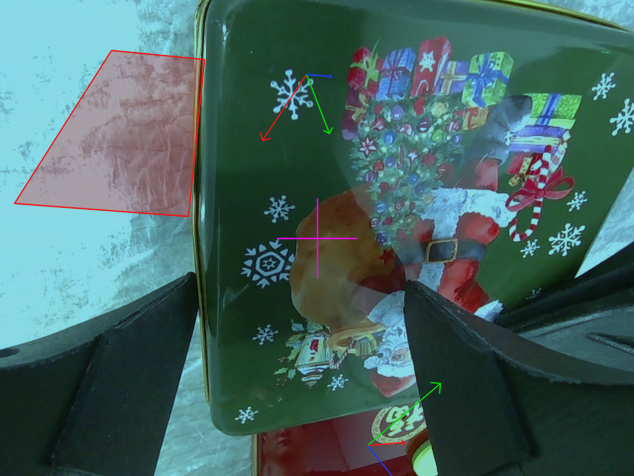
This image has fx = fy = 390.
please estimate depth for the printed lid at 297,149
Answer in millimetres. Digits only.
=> 113
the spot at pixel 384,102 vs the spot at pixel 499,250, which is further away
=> spot at pixel 499,250
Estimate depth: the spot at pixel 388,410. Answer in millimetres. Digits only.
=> 284
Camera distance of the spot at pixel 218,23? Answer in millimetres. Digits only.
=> 94
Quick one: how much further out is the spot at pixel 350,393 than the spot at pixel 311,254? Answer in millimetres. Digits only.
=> 39
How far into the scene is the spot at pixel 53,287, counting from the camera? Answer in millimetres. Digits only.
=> 172
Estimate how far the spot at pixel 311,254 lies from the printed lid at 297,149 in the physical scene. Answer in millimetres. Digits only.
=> 37
